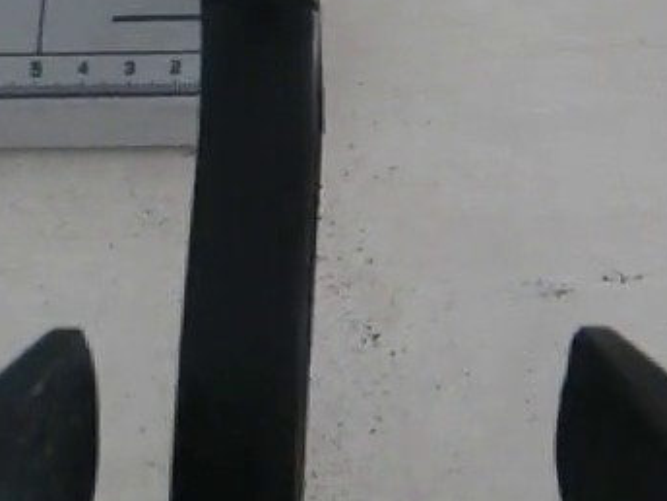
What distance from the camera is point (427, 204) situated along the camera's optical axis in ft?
0.755

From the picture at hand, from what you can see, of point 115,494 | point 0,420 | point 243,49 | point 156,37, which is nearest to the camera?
point 0,420

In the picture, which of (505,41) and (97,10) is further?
(505,41)

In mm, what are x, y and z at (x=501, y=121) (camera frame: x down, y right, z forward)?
(-32, 41, 233)

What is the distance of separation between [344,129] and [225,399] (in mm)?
109

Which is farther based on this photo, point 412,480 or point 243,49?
point 412,480

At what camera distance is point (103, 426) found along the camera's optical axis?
0.226 meters

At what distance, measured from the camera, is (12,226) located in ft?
0.773

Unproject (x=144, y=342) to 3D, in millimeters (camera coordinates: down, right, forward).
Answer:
(21, -44, 229)

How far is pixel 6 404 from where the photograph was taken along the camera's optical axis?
9.6 centimetres

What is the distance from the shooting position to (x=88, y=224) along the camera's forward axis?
234 millimetres

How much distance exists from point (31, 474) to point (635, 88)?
0.180 m

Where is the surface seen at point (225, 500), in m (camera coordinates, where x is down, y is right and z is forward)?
(0.034, -0.015, 0.137)

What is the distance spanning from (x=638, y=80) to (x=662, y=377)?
5.68 inches

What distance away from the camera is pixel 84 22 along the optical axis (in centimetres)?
20.4

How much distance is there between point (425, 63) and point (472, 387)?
7.9 centimetres

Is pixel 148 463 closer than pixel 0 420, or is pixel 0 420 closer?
pixel 0 420

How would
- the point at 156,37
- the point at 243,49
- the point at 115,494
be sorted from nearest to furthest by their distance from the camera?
the point at 243,49
the point at 156,37
the point at 115,494

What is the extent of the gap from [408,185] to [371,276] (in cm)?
2.4

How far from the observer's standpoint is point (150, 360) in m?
0.228

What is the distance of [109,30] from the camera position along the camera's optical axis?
0.203m

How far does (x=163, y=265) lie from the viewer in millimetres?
232
